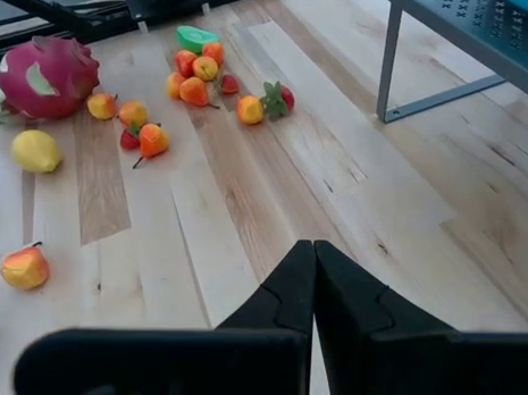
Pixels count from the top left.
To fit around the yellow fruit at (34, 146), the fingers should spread 4.9 cm.
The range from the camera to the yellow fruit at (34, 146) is 37.4 cm.
